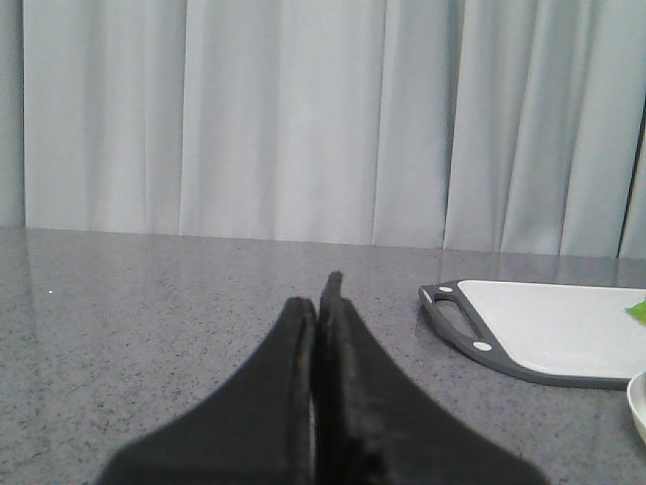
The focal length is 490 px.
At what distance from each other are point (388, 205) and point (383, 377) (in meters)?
0.714

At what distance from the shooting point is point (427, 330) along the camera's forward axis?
47.5 cm

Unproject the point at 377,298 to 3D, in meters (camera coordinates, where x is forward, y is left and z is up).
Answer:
(0.559, -0.060, -0.089)

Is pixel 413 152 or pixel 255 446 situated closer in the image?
pixel 255 446

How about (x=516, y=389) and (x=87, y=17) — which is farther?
(x=87, y=17)

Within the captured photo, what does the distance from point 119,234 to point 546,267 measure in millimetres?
664

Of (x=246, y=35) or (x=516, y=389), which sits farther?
(x=246, y=35)

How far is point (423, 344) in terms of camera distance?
447 millimetres

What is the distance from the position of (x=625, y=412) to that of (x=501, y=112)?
50.7 cm

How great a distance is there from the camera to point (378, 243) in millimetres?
805

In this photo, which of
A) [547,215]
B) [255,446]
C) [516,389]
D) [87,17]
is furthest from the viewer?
[547,215]

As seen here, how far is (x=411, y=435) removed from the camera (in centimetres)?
6.4

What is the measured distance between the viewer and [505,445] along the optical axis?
0.307 m

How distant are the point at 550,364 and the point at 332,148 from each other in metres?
0.464

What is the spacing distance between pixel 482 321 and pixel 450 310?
0.049m

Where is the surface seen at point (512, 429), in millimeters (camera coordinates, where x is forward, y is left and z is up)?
(324, -122, -136)

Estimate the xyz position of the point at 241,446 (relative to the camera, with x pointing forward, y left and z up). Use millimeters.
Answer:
(60, 10, -27)

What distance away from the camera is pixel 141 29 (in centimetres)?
73.9

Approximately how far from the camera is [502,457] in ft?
0.199

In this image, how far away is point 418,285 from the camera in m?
0.614

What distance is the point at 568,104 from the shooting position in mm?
755

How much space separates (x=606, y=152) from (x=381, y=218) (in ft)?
1.173

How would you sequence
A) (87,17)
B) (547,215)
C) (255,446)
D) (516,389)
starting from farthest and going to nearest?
(547,215) → (87,17) → (516,389) → (255,446)
